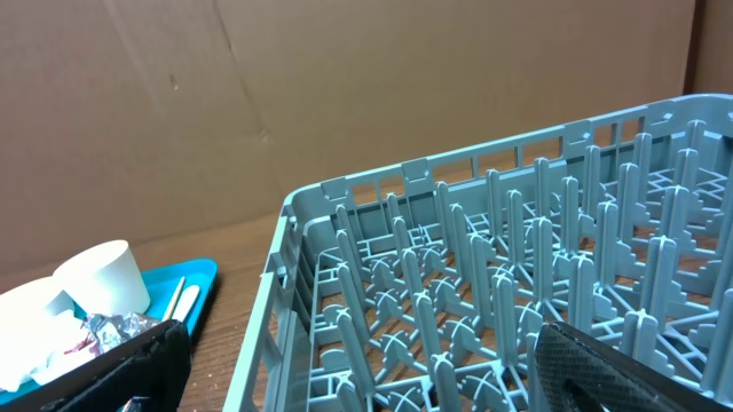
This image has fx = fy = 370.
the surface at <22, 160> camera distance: 597 mm
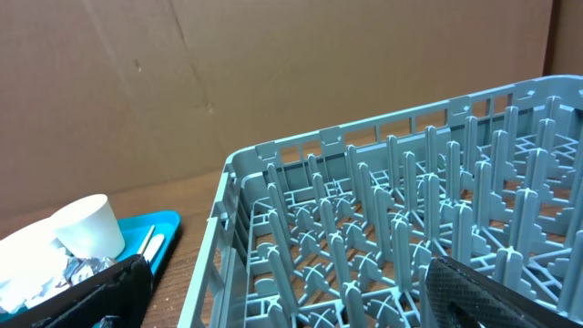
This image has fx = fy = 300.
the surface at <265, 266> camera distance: 332 mm
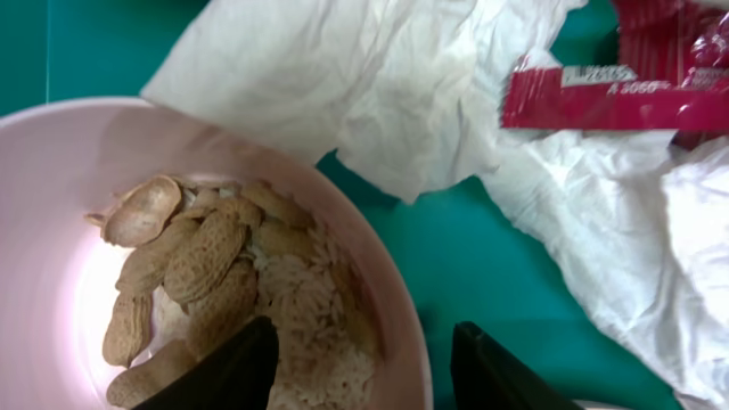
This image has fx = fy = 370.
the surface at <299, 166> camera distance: 75 mm
